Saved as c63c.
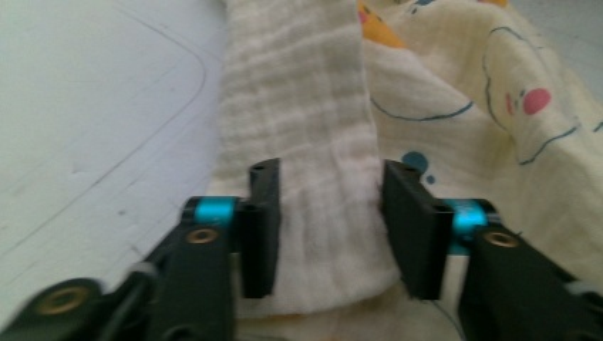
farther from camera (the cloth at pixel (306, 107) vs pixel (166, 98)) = pixel (166, 98)
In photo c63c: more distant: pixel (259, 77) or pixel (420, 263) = pixel (259, 77)
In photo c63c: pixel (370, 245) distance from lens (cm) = 9
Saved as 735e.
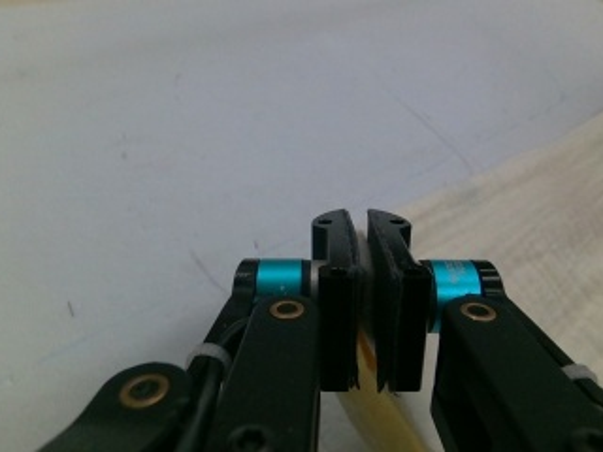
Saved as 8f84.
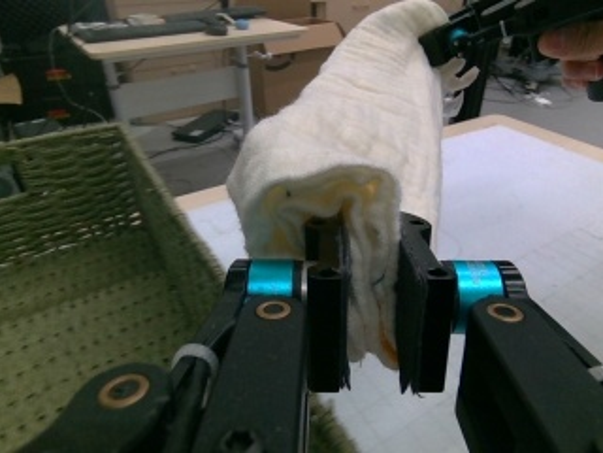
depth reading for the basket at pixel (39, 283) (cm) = 38
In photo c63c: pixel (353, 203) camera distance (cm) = 10
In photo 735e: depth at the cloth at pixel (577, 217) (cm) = 20
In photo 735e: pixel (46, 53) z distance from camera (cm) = 21
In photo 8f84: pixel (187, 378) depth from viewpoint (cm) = 6
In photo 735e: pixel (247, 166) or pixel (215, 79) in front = pixel (247, 166)
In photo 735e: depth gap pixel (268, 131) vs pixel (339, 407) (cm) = 9
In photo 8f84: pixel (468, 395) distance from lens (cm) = 7
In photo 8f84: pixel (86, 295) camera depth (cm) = 37
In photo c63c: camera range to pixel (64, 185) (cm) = 12
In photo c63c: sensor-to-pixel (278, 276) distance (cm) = 9
